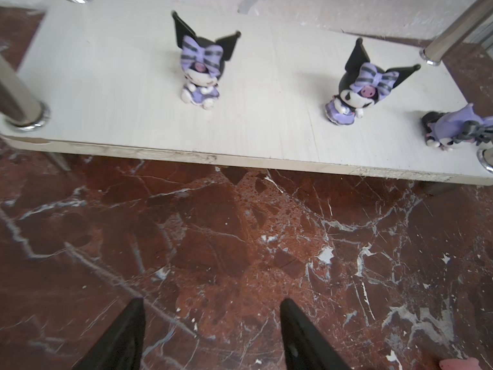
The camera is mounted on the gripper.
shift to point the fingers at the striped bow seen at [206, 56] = 0.4 cm to the left, 9.7 cm up
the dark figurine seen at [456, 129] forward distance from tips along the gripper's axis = 14.8 cm
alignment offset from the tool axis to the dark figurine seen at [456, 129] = 23.6 cm to the right, 4.1 cm up
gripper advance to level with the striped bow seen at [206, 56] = 12.4 cm
